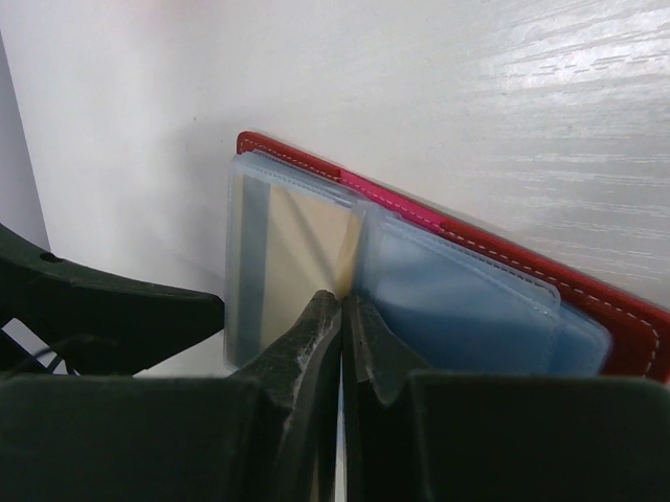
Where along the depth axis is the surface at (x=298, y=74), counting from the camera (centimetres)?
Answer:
Around 15.8 cm.
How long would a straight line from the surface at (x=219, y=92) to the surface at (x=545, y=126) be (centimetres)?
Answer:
14.7 cm
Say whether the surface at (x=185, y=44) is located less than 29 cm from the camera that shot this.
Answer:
Yes.
